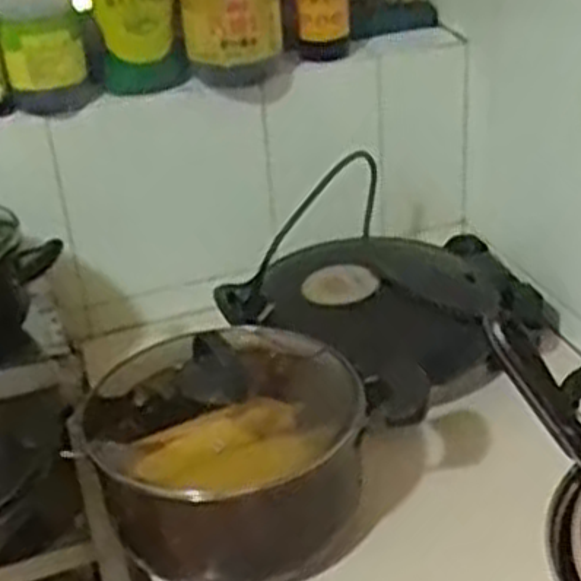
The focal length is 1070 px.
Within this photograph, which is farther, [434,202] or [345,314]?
[434,202]

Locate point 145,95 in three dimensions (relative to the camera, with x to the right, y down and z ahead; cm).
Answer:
(-15.7, -21.0, 117.1)

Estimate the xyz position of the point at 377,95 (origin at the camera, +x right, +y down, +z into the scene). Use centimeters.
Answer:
(10.3, -23.0, 127.2)

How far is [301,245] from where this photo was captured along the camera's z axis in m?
1.14

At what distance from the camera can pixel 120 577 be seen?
1186mm

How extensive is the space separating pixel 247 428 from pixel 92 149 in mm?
393

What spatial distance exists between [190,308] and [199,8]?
0.35m

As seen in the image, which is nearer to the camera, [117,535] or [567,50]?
[117,535]

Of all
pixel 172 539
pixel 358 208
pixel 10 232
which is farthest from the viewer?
pixel 358 208

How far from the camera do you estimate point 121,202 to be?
120.4cm

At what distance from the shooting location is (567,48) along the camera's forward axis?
125.9 centimetres

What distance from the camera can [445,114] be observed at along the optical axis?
50.80 inches

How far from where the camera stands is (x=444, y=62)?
4.162ft

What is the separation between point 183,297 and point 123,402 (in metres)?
0.34

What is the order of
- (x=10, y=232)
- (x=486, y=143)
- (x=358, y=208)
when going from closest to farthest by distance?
(x=10, y=232), (x=358, y=208), (x=486, y=143)

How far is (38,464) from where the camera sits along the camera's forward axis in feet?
3.47

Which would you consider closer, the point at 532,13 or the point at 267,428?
the point at 267,428

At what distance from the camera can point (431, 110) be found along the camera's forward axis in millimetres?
1288

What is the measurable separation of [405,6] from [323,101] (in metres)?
0.18

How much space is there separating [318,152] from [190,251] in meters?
0.19

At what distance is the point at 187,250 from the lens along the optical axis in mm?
1271

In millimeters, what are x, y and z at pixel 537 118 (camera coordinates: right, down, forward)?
(298, -206, 1285)

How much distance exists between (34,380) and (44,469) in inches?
4.31
